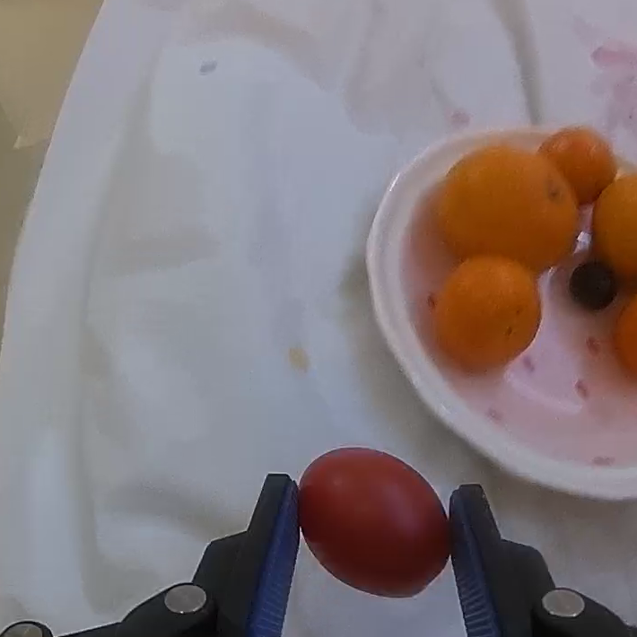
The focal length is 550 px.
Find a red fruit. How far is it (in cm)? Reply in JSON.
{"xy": [372, 536], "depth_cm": 11.3}
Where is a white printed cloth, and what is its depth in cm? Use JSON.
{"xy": [279, 52], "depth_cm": 28.3}
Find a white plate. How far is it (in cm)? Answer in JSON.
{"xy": [555, 446], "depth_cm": 21.2}
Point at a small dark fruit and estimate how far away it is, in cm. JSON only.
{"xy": [592, 283], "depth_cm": 24.3}
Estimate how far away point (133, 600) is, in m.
0.17
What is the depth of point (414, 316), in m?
0.23
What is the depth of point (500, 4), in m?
0.34
